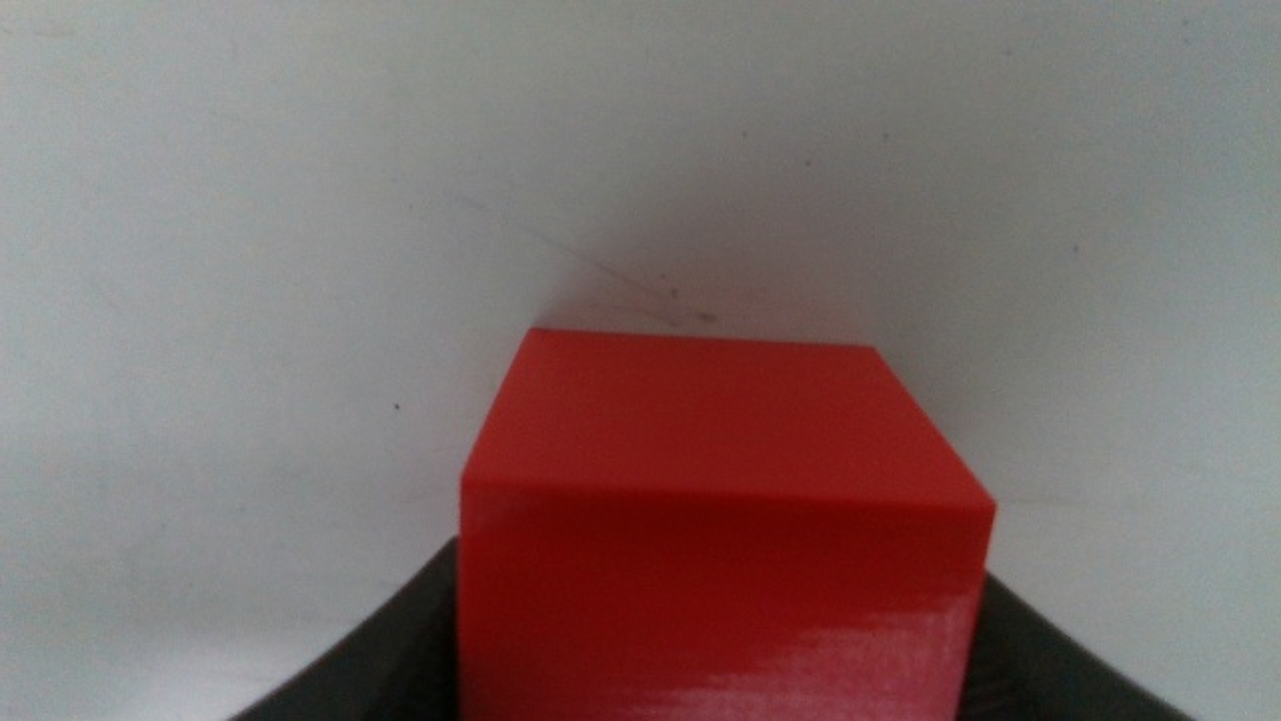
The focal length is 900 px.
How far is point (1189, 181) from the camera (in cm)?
12.1
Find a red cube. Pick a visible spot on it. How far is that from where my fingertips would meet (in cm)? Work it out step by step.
Where the fingertips would meet: at (683, 609), depth ≈ 11.9 cm
Red cube: at (723, 499), depth ≈ 8.1 cm
Ahead = object depth - fingertip depth = 8.1 - 11.9 = -3.8 cm
Right of the fingertips ≈ 0.1 cm
Down from the fingertips ≈ -2.0 cm
Distance = sqrt(ahead^2 + right^2 + down^2) = sqrt((-3.8)^2 + 0.1^2 + (-2.0)^2) = 4.3 cm
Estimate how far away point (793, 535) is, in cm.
8.2
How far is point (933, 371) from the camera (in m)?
0.127
